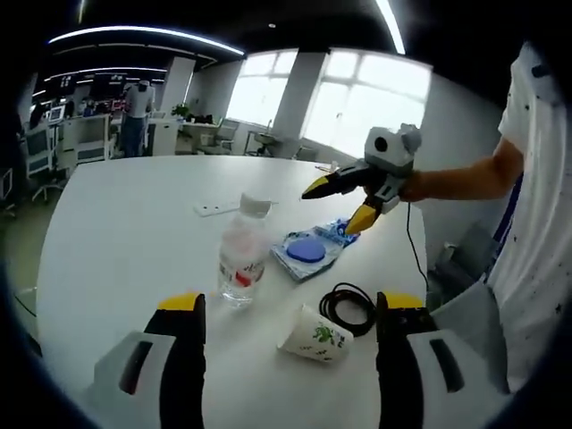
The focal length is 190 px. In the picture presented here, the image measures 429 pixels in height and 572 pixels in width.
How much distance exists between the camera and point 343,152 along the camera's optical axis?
2595mm

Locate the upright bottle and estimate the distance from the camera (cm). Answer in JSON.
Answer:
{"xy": [242, 252], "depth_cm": 19.9}

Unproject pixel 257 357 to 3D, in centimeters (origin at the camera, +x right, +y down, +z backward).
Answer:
(-4.3, 18.6, -18.7)

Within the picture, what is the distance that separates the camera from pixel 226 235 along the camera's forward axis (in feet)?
0.67

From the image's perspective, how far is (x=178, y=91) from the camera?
393.8cm

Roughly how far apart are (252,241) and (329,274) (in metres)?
0.25

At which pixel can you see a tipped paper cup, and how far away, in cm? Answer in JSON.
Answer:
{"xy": [313, 335], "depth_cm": 18.5}

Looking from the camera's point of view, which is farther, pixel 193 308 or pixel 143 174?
pixel 143 174

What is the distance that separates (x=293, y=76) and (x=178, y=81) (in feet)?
12.24

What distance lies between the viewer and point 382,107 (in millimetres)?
2089

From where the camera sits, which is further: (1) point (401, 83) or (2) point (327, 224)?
(1) point (401, 83)

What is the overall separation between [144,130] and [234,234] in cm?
281.3

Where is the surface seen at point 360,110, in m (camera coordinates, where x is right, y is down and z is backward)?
(1.006, -1.482, -2.302)

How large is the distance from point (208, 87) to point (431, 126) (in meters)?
5.72

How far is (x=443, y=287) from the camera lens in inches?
62.46

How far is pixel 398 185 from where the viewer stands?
238 mm

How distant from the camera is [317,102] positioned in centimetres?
268.9

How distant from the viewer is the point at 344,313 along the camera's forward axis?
29.5 cm

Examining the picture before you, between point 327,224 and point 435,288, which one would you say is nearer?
point 327,224
